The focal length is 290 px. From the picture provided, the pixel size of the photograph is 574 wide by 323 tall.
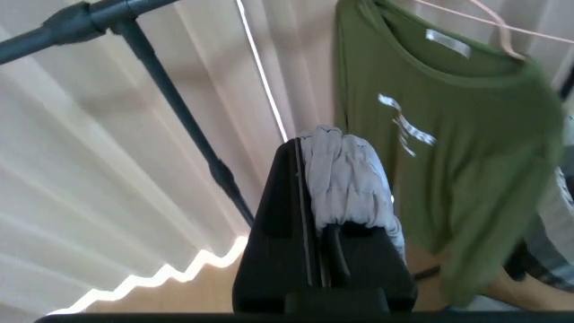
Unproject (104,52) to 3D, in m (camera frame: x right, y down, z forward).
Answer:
(-0.316, -0.191, 0.518)

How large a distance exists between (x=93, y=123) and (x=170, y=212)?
1.270 feet

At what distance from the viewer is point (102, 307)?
126.2 centimetres

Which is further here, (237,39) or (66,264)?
(66,264)

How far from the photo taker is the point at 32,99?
0.554 m

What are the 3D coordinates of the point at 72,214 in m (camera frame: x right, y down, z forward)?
(-0.590, 0.153, 0.817)

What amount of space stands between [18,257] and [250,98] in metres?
0.885

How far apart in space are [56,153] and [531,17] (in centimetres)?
119.2

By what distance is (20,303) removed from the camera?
110.8 centimetres

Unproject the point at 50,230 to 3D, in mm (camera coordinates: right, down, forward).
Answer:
(-671, 202, 843)

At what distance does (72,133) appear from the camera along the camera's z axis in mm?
626

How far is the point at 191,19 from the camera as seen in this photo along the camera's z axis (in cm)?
52.6

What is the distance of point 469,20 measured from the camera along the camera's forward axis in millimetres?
690

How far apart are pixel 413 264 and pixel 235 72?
3.128 ft

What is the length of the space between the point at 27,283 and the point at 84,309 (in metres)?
0.330

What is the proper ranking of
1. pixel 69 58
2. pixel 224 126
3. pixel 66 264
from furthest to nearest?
pixel 66 264 > pixel 224 126 > pixel 69 58

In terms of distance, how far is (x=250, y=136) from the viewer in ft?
2.543

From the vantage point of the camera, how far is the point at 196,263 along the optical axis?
4.048 feet

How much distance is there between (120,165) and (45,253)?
484 mm

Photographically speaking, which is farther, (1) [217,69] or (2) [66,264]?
(2) [66,264]

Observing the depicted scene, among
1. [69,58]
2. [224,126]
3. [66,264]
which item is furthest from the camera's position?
[66,264]

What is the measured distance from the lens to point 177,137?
2.297 ft

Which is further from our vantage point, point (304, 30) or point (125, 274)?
point (125, 274)
